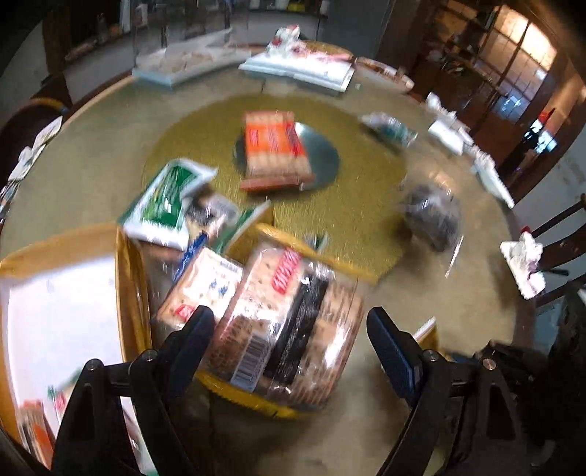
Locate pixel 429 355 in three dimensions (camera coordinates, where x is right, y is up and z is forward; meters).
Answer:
(0.055, -0.042, 0.069)

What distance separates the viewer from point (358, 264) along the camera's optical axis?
19.4 centimetres

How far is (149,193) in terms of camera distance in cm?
14.3

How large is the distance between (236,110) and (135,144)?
6.10 inches

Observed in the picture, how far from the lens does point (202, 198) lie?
0.543ft

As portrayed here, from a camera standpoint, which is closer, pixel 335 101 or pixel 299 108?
pixel 299 108

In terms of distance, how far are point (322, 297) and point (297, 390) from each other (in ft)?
0.168

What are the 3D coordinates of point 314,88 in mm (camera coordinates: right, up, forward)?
(47, 311, 360)

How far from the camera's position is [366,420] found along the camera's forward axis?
14.9 centimetres

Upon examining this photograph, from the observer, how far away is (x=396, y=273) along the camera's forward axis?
218 millimetres

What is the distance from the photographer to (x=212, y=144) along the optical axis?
23.3 cm

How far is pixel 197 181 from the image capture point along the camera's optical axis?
0.498 ft

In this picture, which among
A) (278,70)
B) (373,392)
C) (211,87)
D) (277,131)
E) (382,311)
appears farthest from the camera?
(278,70)

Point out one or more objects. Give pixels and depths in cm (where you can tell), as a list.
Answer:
- orange biscuit pack [274, 150]: 20.2 cm
- gold box [128, 293]: 10.7 cm
- clear-wrapped cracker pack [289, 330]
- green-white packet [169, 201]: 14.0 cm

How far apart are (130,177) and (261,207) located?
0.190 m

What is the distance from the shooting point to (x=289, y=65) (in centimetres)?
35.8

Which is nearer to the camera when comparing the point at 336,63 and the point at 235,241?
the point at 235,241

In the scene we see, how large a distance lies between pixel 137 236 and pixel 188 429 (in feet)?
0.514
